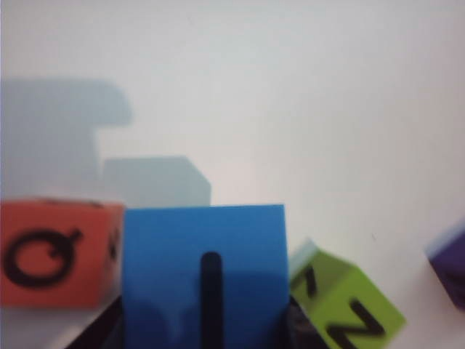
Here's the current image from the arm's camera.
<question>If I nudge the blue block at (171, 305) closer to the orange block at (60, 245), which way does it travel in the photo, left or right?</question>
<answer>left</answer>
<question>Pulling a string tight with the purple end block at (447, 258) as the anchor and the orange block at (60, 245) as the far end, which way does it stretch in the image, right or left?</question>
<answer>left</answer>
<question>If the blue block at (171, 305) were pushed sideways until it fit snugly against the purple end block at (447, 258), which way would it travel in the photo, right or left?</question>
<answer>right</answer>
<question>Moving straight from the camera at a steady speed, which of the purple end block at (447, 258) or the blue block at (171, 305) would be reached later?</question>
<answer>the purple end block</answer>
